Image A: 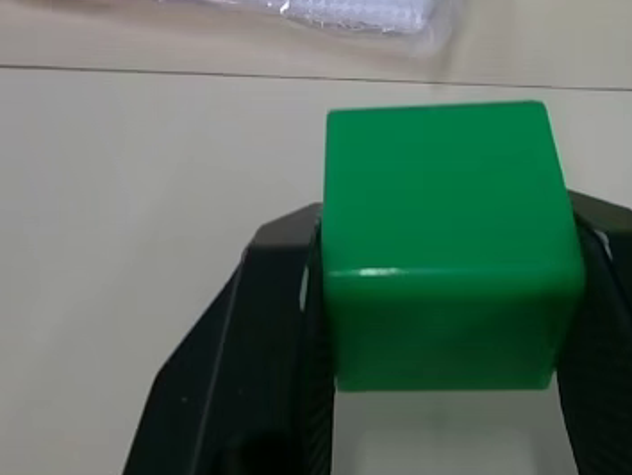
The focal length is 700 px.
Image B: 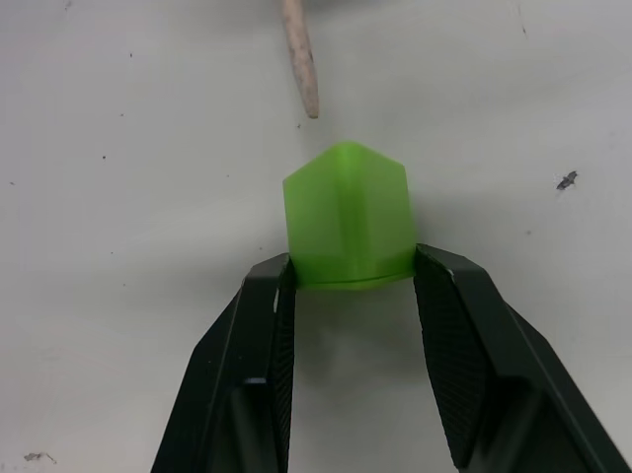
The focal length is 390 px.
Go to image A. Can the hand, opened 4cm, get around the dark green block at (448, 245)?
yes

